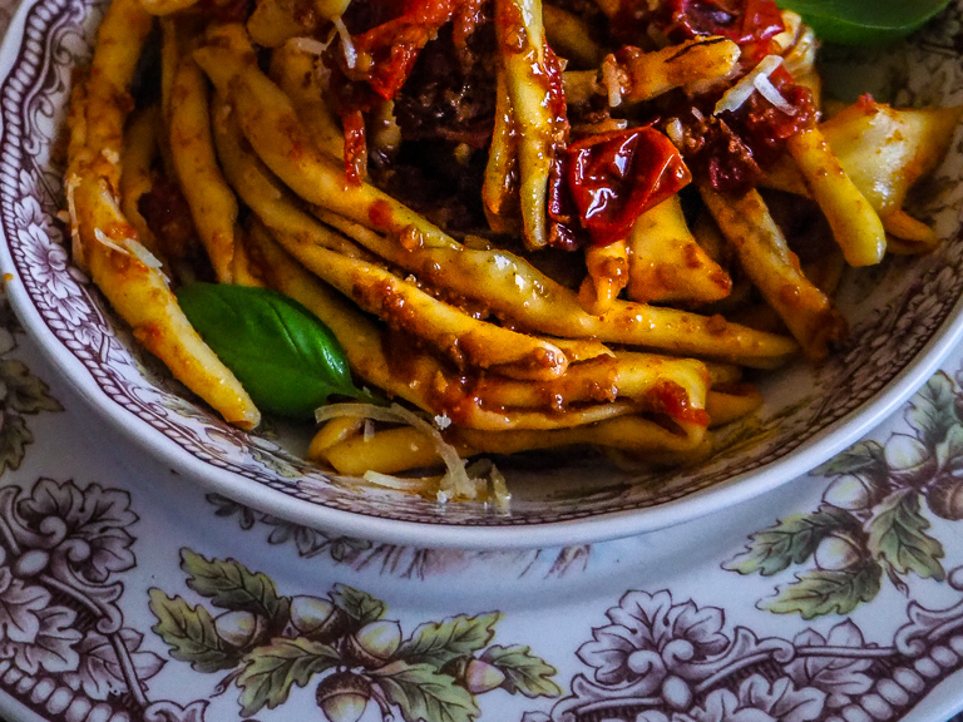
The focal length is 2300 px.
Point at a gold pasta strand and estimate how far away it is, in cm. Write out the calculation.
Position in the image: (376, 206)
Endpoints: (196, 59), (584, 336)
Size in pixels = sqrt((584 - 196)^2 + (336 - 59)^2) = 477 px
Real size ≈ 9.4 cm
Distance from the camera = focal length * real size / size in pixels = 2300 * 9.4 / 477 = 45.3 cm
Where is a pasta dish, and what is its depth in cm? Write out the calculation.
Position in the image: (480, 171)
Endpoints: (73, 151), (908, 191)
Size in pixels = sqrt((908 - 73)^2 + (191 - 151)^2) = 836 px
Real size ≈ 16.5 cm
Distance from the camera = focal length * real size / size in pixels = 2300 * 16.5 / 836 = 45.4 cm
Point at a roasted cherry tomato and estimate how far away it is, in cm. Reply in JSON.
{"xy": [429, 13], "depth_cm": 45.0}
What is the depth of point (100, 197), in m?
0.46
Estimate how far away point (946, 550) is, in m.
0.43
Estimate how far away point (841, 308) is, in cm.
45.9
